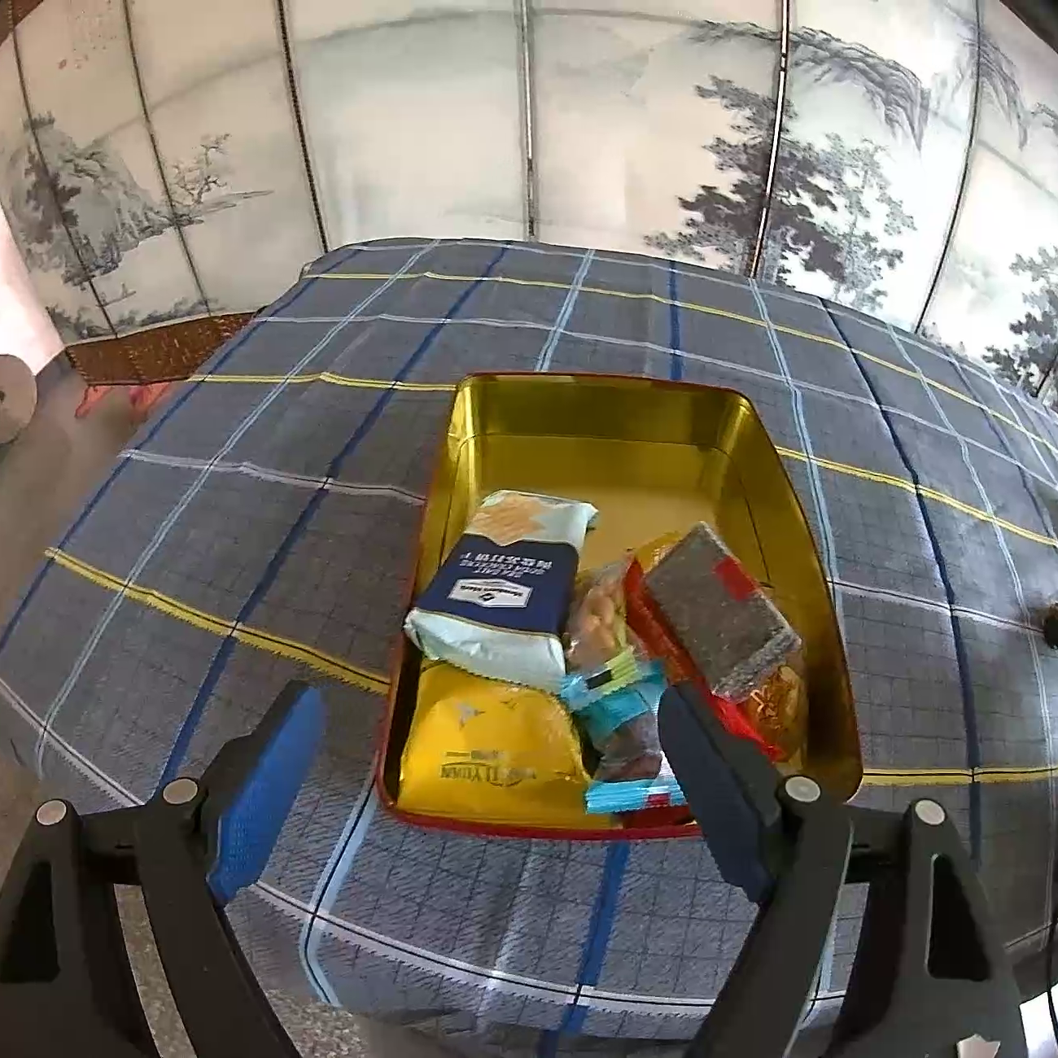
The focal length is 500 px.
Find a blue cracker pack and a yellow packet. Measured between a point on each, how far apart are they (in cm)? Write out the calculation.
Blue cracker pack: at (494, 608), depth ≈ 18.0 cm
Yellow packet: at (490, 751), depth ≈ 16.2 cm
Difference in the image plane ≈ 4.8 cm
Depth difference = 18.0 − 16.2 = 1.8 cm
Straight-line distance = √(difference in the image plane² + depth difference²) = √(4.8² + 1.8²) = 5.1 cm
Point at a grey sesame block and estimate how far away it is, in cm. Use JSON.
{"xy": [734, 637], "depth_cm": 15.8}
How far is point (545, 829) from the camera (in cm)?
13.7
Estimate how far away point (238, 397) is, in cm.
37.2
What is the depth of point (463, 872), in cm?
16.6
